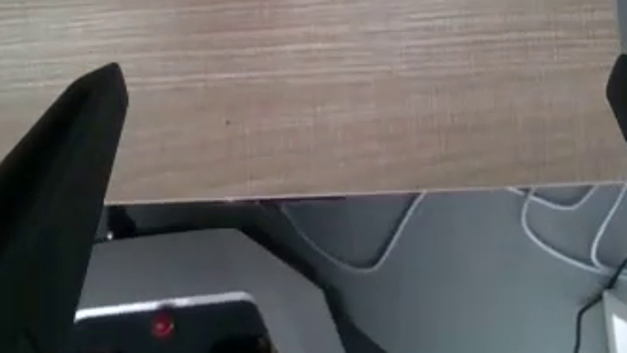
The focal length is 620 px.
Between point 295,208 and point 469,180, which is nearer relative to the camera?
point 469,180

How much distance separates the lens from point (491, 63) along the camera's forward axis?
12.74 inches

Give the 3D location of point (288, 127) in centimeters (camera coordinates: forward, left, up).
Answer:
(32.4, 1.3, 2.6)

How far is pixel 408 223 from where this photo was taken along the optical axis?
989 mm

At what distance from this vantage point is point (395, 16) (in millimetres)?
322

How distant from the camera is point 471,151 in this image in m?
0.327

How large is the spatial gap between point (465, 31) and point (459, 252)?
703mm

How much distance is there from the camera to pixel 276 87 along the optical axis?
0.323 m

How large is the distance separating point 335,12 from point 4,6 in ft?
0.596

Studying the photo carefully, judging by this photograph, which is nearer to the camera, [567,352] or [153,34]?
[153,34]

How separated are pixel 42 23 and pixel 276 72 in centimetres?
13.1

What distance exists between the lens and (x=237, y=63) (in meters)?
0.323

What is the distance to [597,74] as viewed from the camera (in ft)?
1.065

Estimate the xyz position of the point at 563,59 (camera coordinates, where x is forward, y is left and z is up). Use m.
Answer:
(0.324, -0.134, 0.063)

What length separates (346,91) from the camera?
1.061 ft

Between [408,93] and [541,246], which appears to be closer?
[408,93]

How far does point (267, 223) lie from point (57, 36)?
2.301ft

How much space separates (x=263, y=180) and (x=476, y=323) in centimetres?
74.4

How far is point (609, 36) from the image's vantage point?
0.325 m

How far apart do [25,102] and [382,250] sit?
732 mm

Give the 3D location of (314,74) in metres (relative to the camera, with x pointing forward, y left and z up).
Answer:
(0.323, 0.000, 0.054)
